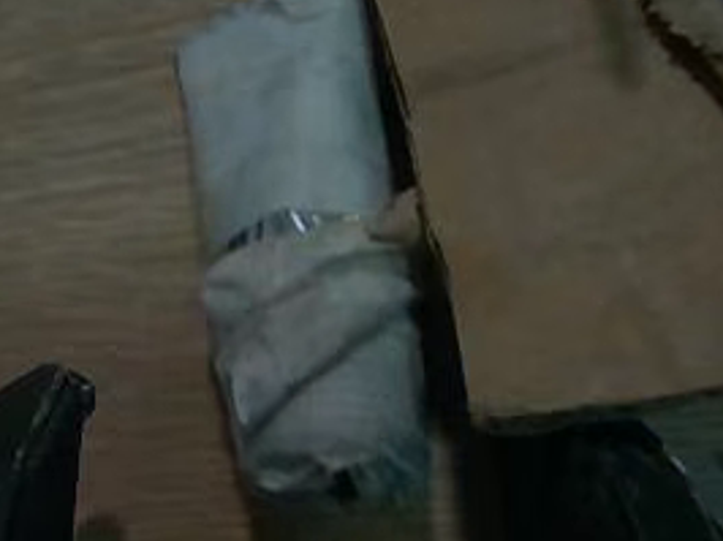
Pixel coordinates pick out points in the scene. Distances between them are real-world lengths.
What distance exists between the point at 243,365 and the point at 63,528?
0.070 ft

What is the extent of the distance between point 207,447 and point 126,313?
2.0cm

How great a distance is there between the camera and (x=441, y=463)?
112 millimetres

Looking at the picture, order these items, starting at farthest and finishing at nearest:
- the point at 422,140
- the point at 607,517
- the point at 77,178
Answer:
1. the point at 77,178
2. the point at 422,140
3. the point at 607,517

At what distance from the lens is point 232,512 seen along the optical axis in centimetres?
11.4

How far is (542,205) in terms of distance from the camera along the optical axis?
0.098 m

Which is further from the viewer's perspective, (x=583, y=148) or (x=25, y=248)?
(x=25, y=248)

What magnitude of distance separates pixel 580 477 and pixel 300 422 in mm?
23

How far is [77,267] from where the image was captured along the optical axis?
0.429ft

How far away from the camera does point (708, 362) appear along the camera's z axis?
89 mm

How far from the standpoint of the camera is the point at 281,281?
0.101m

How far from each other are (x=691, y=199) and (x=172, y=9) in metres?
0.078

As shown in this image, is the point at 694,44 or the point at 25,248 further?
the point at 25,248

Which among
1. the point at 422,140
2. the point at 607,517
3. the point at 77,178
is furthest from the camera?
the point at 77,178

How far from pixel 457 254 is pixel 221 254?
0.024 metres

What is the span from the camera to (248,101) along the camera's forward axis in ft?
0.382

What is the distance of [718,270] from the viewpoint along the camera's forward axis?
9.2cm

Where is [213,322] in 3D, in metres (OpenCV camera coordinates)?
(-0.014, 0.005, 0.104)

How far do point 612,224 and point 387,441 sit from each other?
0.026 meters

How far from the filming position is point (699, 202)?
0.096m

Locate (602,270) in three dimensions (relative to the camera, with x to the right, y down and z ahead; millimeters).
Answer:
(19, 0, 94)

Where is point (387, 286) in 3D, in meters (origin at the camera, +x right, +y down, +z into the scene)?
(0.002, 0.001, 0.100)

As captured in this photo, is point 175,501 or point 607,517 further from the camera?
point 175,501
